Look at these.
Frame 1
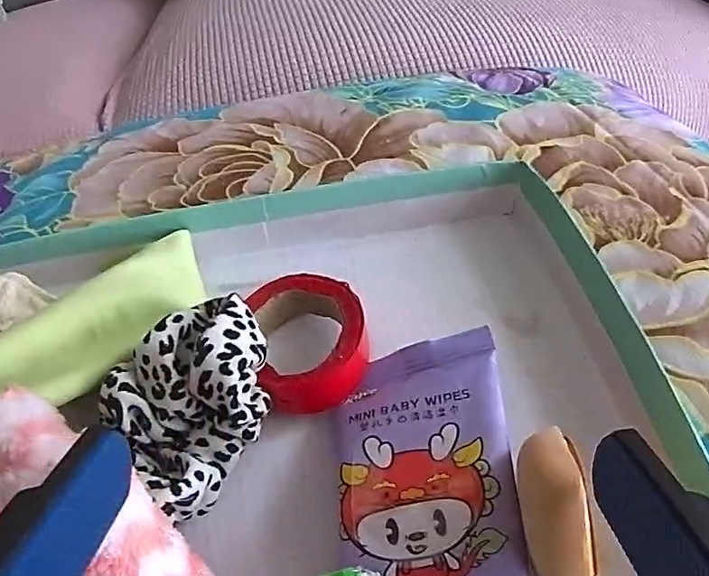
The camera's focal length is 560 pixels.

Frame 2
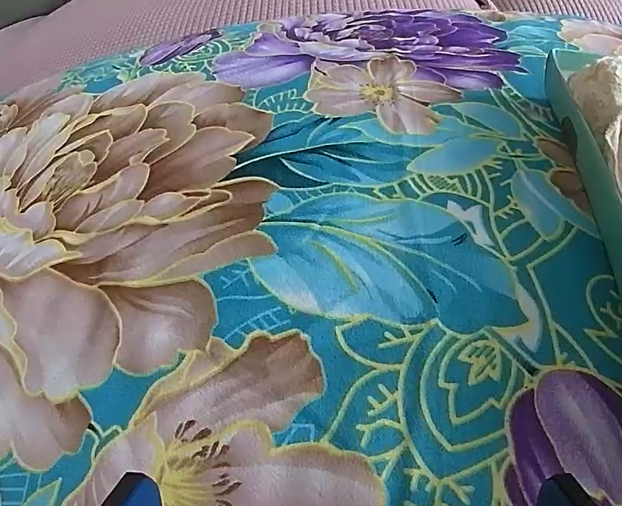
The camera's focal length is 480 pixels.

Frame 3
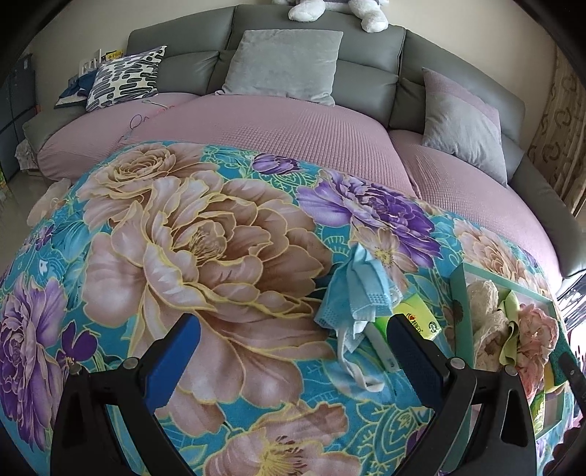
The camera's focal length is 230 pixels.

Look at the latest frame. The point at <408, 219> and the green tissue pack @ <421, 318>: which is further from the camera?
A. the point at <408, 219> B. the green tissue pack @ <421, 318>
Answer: A. the point at <408, 219>
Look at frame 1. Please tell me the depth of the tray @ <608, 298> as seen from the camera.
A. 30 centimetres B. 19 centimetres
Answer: B. 19 centimetres
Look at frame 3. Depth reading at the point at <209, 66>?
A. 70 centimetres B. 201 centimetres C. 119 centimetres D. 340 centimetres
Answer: A. 70 centimetres
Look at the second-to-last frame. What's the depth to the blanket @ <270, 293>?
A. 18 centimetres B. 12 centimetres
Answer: A. 18 centimetres
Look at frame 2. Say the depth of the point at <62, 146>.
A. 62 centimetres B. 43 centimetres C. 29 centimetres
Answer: C. 29 centimetres
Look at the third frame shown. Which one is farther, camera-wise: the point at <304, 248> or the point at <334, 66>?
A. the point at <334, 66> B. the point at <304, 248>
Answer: A. the point at <334, 66>
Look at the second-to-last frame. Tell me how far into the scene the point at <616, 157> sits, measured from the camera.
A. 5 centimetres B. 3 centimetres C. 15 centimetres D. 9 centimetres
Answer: C. 15 centimetres
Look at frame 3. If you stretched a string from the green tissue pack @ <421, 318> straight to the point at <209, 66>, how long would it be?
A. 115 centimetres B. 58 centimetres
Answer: A. 115 centimetres
